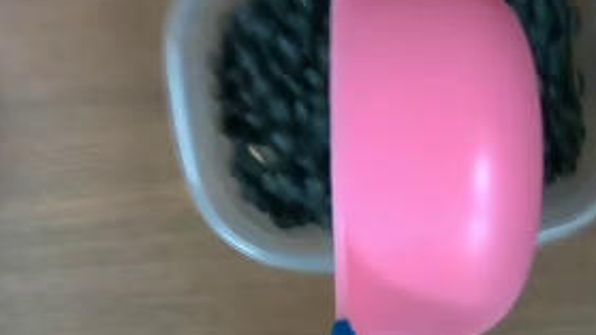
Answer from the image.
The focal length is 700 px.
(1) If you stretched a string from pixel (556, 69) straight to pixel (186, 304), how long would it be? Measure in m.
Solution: 0.189 metres
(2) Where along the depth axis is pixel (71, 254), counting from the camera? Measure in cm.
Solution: Roughly 32.2 centimetres.
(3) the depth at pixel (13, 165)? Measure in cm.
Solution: That's 32.1 centimetres.
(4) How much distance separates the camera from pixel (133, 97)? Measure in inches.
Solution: It's 12.4 inches away.
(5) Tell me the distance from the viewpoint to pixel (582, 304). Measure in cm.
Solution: The depth is 30.7 centimetres.
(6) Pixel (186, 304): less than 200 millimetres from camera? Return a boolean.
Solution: False
